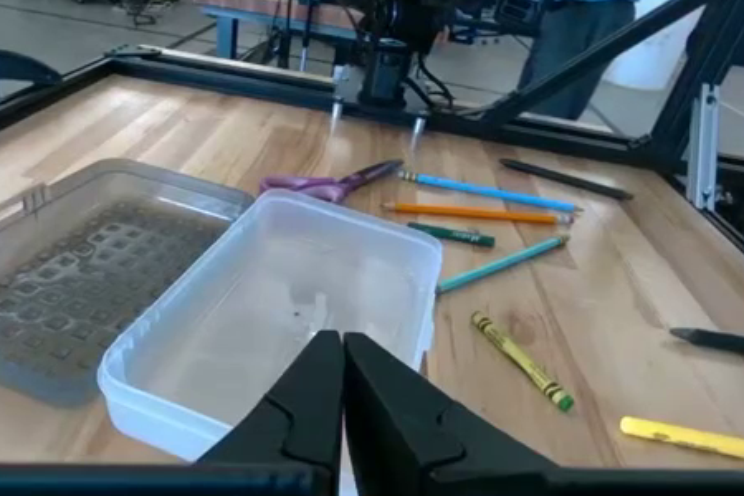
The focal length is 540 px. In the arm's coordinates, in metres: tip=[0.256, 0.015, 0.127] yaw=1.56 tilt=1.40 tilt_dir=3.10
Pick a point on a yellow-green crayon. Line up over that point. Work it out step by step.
Yellow-green crayon: at (548, 386)
Spot straight below the gripper: below the picture
Gap right in the picture ≈ 0.148 m
Gap up in the picture ≈ 0.147 m
Picture right, in the arm's axes = (cos(yaw), sin(yaw)) = (cos(1.56), sin(1.56)) = (0.011, 1.000)
Picture up, in the arm's axes = (-sin(yaw), cos(yaw)) = (-1.000, 0.011)
Move = gap right · picture right + gap up · picture up = 0.148 · (0.011, 1.000) + 0.147 · (-1.000, 0.011) = (-0.145, 0.150) m
New position = tip + move = (0.256, 0.015) + (-0.145, 0.150) = (0.111, 0.165) m
Distance to move = √((-0.145)² + 0.150²) = 0.209 m
Lined up before the move (within 0.02 m)? 0.209 ≥ 0.02, so no
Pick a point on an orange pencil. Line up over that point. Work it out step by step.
Orange pencil: at (407, 207)
Spot straight below the gripper: below the picture
Gap right in the picture ≈ 0.101 m
Gap up in the picture ≈ 0.360 m
Picture right, in the arm's axes = (cos(yaw), sin(yaw)) = (cos(1.56), sin(1.56)) = (0.011, 1.000)
Picture up, in the arm's axes = (-sin(yaw), cos(yaw)) = (-1.000, 0.011)
Move = gap right · picture right + gap up · picture up = 0.101 · (0.011, 1.000) + 0.360 · (-1.000, 0.011) = (-0.359, 0.105) m
New position = tip + move = (0.256, 0.015) + (-0.359, 0.105) = (-0.103, 0.120) m
Distance to move = √((-0.359)² + 0.105²) = 0.374 m
Lined up before the move (within 0.02 m)? 0.374 ≥ 0.02, so no
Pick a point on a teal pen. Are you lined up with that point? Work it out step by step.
Teal pen: at (533, 252)
Spot straight below the gripper: below the picture
Gap right in the picture ≈ 0.196 m
Gap up in the picture ≈ 0.299 m
Picture right, in the arm's axes = (cos(yaw), sin(yaw)) = (cos(1.56), sin(1.56)) = (0.011, 1.000)
Picture up, in the arm's axes = (-sin(yaw), cos(yaw)) = (-1.000, 0.011)
Move = gap right · picture right + gap up · picture up = 0.196 · (0.011, 1.000) + 0.299 · (-1.000, 0.011) = (-0.297, 0.199) m
New position = tip + move = (0.256, 0.015) + (-0.297, 0.199) = (-0.041, 0.214) m
Distance to move = √((-0.297)² + 0.199²) = 0.358 m
Lined up (within 0.02 m)? 0.358 ≥ 0.02, so no
